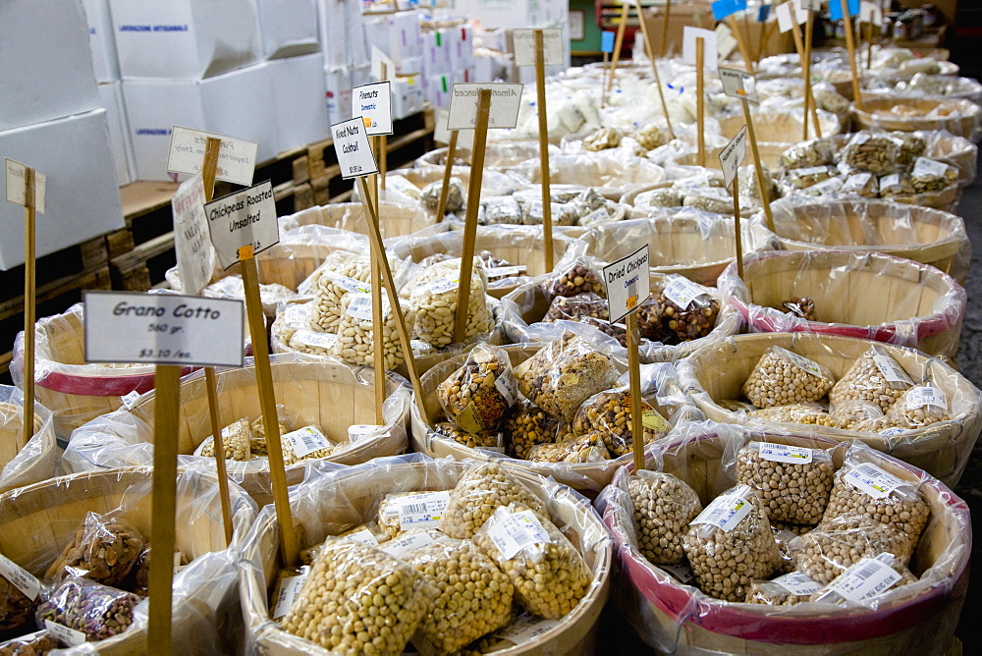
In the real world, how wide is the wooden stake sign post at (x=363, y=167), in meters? About 0.016 meters
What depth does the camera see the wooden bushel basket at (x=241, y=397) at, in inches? About 69.1 inches
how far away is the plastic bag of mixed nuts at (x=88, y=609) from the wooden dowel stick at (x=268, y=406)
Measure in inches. About 11.6 inches
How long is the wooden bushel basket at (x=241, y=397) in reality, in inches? About 19.7 inches
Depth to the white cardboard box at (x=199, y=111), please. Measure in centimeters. About 260.5 centimeters
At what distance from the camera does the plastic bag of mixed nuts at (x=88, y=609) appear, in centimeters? About 129.4 centimeters
